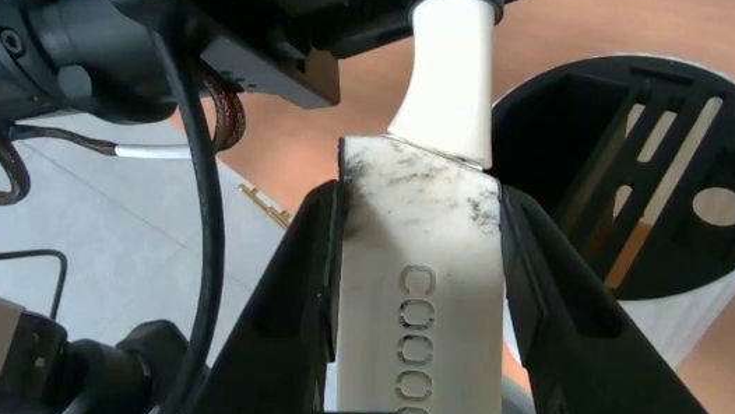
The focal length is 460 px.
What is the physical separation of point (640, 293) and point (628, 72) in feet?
0.412

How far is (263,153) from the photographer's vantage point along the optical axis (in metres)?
0.643

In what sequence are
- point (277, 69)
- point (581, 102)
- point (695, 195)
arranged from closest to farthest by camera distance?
1. point (277, 69)
2. point (695, 195)
3. point (581, 102)

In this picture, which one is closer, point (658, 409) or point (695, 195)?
point (658, 409)

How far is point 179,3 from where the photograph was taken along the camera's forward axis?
11.5 cm

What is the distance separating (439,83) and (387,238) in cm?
4.6

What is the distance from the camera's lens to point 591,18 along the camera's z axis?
54.2 cm

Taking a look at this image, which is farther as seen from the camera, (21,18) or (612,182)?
(612,182)

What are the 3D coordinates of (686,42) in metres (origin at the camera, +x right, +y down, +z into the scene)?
(0.339, -0.175, 0.471)

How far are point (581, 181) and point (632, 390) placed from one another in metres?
0.162

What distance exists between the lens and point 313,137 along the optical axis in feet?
2.048

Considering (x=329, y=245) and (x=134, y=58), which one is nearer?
(x=329, y=245)

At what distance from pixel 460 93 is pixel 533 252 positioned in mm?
50

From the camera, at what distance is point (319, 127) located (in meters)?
0.631

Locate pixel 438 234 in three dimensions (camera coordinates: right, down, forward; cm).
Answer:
(1.9, 0.7, 12.2)

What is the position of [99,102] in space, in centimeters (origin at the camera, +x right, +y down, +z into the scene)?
(-9.7, -3.8, 17.0)

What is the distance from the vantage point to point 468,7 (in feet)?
0.420

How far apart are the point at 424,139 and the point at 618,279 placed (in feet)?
0.388

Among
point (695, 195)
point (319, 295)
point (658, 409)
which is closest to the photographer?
point (658, 409)

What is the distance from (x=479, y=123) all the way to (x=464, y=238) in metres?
0.032

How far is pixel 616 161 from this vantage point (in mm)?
217

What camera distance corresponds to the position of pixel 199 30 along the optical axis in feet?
0.417

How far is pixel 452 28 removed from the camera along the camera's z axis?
0.424 feet
